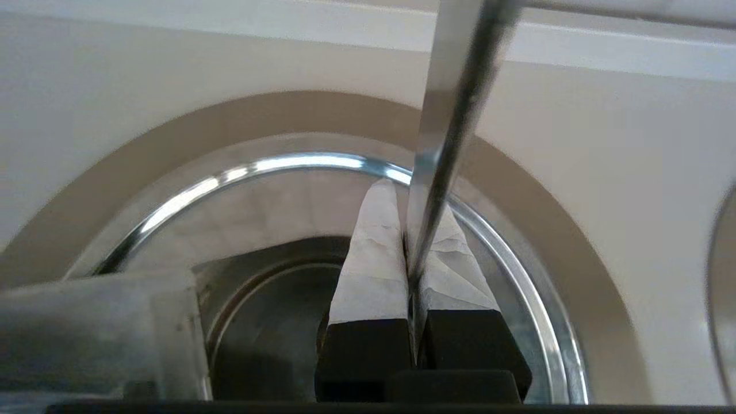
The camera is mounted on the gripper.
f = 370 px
Q: Given the point at (507, 293) and the point at (518, 57), return the one farther from the camera.
A: the point at (518, 57)
Q: What's the depth of the point at (199, 265) in this frame? A rough figure will do.
A: About 18 cm.
Q: What is the distance between the camera and the point at (242, 324)? A rough figure will do.
A: That's 18 cm.
Q: What's the range from the camera to the point at (134, 256)? A rough figure will do.
A: 18 cm, roughly.
Q: How much distance lies between the point at (120, 229) and the point at (242, 324), point to point? A rough figure will do.
A: I'd say 7 cm.
Q: How far does the point at (104, 217) lie from the point of view of this shot? A rough figure will do.
A: 18 cm, roughly.
Q: Determine whether the point at (120, 229) is positioned at a distance of less than 23 cm from the camera. Answer yes or no.
A: yes
